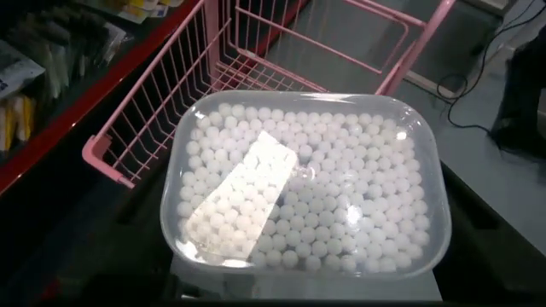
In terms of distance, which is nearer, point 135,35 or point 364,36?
point 135,35

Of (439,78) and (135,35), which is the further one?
(439,78)

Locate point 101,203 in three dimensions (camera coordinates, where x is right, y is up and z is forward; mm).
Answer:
(-601, -171, 1005)

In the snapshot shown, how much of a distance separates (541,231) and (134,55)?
157.0 centimetres

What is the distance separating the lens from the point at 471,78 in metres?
1.317

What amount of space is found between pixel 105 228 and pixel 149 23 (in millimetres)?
863

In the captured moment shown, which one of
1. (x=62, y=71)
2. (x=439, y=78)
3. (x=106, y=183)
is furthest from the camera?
(x=439, y=78)

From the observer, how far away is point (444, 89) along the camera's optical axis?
4.268 ft

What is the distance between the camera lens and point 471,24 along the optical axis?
145.6cm

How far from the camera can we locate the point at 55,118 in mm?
688

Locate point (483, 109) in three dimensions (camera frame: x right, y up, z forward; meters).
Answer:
(0.987, 0.214, 1.274)

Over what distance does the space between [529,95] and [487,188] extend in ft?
1.289

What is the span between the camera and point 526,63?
4.085 feet

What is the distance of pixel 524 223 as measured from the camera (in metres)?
1.086

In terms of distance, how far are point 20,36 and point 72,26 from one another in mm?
115

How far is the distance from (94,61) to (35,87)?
14.5 cm

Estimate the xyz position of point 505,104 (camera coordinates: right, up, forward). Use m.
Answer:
(1.054, 0.230, 1.232)

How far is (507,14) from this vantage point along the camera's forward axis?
1.466 m

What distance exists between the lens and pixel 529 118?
3.388ft

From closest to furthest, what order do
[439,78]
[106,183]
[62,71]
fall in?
[62,71], [106,183], [439,78]

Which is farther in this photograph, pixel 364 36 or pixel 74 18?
pixel 364 36

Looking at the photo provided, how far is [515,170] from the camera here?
3.828 ft

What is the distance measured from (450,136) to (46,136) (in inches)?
56.57
